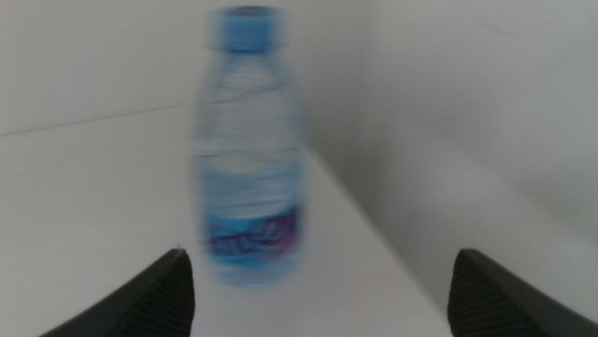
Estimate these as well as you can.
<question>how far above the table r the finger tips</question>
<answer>The tips are 12.3 centimetres up.</answer>
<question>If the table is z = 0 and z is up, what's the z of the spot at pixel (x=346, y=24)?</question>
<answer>Its height is 8.2 centimetres.</answer>
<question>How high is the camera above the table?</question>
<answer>The camera is at 21.4 centimetres.</answer>
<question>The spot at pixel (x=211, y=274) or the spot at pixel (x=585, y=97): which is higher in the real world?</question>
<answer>It's the spot at pixel (x=585, y=97).</answer>
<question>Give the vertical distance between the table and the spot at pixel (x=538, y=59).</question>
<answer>Its height is 10.9 centimetres.</answer>
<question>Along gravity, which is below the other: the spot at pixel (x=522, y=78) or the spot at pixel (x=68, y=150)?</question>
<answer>It's the spot at pixel (x=68, y=150).</answer>
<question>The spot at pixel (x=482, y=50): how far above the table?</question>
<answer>Its height is 10.1 centimetres.</answer>
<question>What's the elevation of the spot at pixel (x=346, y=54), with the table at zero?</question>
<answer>It's 4.3 centimetres up.</answer>
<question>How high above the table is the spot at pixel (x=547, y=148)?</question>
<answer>It's 4.9 centimetres up.</answer>
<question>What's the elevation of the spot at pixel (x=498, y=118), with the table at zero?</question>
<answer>Its height is 5.1 centimetres.</answer>
